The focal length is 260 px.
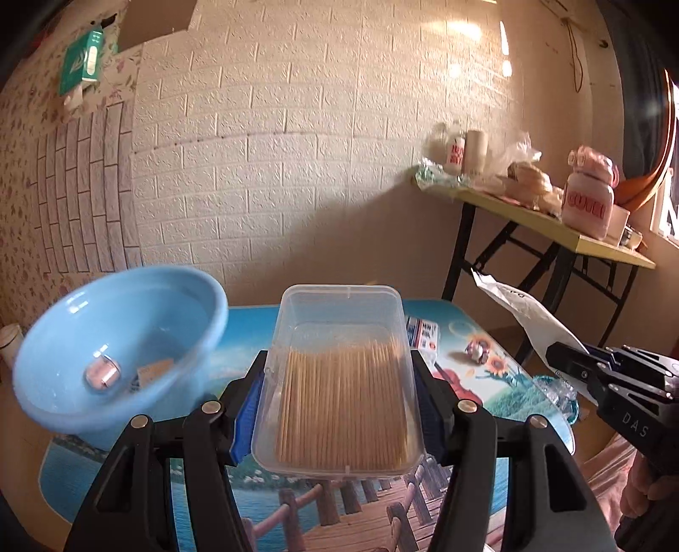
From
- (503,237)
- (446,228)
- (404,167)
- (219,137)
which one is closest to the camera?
(219,137)

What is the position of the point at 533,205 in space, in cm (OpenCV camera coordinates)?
(46.9, -19.9, 47.9)

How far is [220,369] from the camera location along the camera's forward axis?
0.263 m

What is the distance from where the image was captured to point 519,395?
24.0 centimetres

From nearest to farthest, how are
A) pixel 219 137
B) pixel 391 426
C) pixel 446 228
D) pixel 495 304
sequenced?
pixel 391 426 → pixel 219 137 → pixel 446 228 → pixel 495 304

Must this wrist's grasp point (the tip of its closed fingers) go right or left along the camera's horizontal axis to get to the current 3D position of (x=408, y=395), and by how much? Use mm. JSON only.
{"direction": "right", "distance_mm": 29}

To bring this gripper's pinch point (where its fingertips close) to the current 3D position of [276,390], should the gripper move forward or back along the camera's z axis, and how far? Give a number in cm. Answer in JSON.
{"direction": "back", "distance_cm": 3.3}

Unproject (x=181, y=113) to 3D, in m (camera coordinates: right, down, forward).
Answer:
(-0.447, -0.497, 0.516)

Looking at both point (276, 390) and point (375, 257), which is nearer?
point (276, 390)

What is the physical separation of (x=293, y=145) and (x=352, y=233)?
32.5 centimetres

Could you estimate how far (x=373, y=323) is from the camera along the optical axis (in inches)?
5.16

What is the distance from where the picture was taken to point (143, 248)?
26.52 inches

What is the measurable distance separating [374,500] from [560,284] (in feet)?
1.756

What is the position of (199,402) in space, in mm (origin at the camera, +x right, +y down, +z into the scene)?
(-126, 103, 195)

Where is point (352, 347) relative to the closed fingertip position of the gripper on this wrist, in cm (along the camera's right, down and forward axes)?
(0.6, -0.7, -1.3)

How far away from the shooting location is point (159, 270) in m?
0.272

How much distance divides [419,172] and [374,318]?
2.002ft

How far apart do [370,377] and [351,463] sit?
3.8 cm

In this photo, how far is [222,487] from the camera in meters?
0.043

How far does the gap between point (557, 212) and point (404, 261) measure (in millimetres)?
544

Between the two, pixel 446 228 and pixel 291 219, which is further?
pixel 446 228

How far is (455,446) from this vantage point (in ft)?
0.199

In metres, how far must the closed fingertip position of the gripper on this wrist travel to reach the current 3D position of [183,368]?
0.099

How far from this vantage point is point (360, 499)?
0.149 metres

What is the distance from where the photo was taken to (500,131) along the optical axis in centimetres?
69.8

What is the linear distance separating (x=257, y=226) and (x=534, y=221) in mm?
695

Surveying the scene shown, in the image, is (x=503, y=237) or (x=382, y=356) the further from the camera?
(x=503, y=237)
